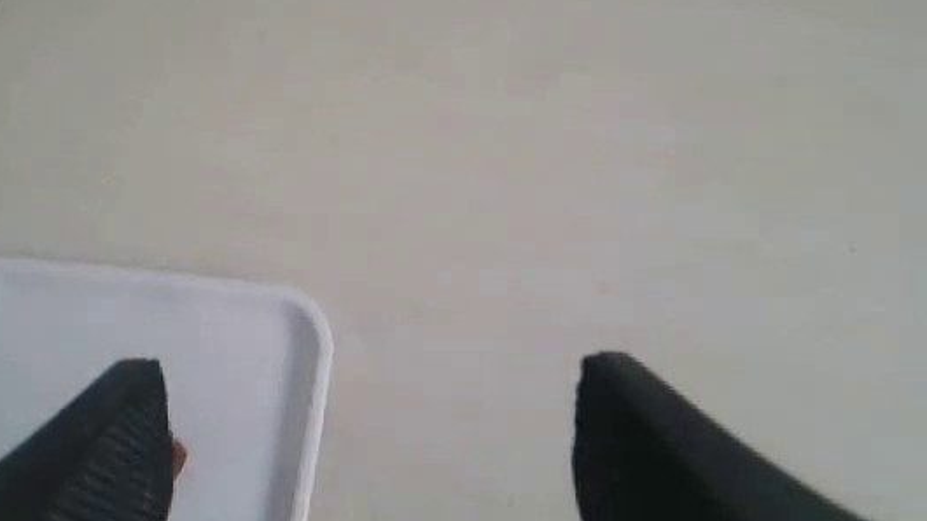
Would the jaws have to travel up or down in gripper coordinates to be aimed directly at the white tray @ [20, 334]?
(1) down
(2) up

(1)

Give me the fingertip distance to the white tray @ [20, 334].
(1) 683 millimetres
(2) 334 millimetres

(2)

